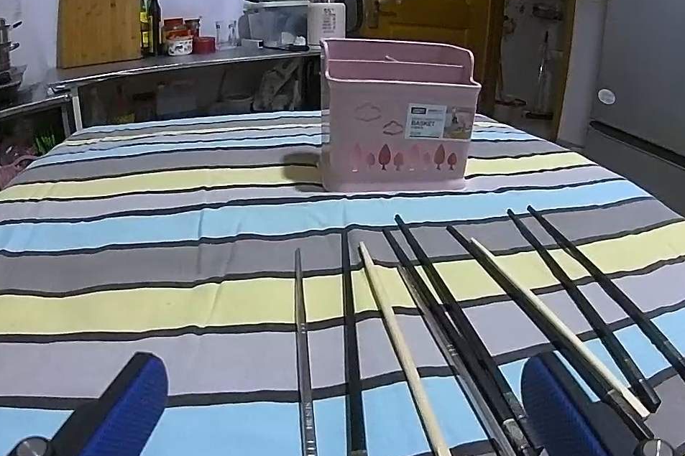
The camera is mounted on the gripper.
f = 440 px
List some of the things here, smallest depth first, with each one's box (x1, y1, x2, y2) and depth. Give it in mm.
black chopstick: [507, 209, 661, 411], 197 mm
black chopstick: [448, 225, 654, 440], 205 mm
pink plastic basket: [321, 39, 480, 192], 390 mm

